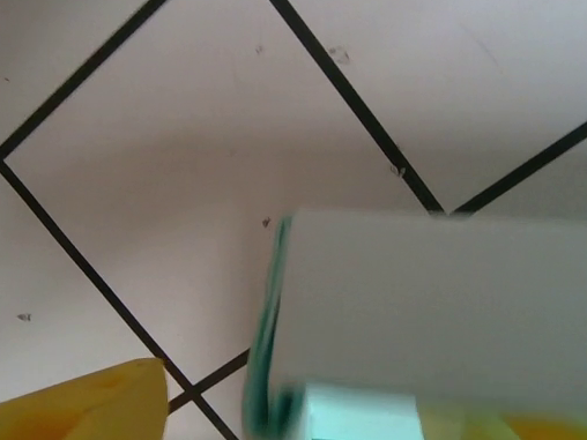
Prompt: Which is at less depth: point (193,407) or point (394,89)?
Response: point (394,89)

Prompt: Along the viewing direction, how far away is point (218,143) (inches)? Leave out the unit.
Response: 5.3

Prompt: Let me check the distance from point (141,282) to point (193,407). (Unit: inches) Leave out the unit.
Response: 1.9

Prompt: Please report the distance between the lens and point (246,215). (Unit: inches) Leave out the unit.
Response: 5.4

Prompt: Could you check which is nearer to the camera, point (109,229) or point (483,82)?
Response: point (483,82)

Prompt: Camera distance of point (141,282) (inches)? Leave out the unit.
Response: 5.8

